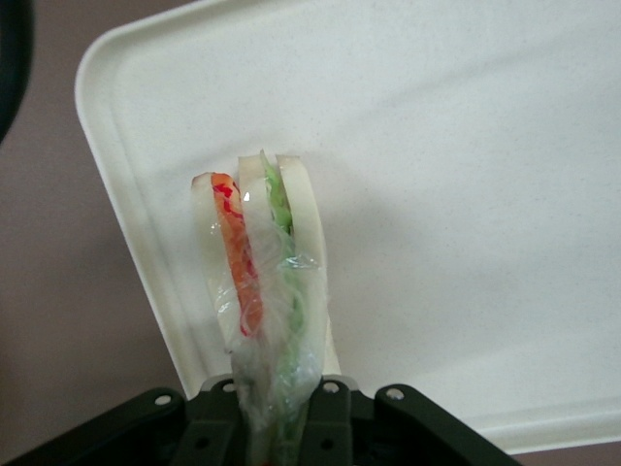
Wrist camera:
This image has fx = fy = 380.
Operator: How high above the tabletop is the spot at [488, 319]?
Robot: approximately 0 mm
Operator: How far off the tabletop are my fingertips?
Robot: approximately 53 mm
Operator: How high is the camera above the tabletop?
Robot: approximately 195 mm
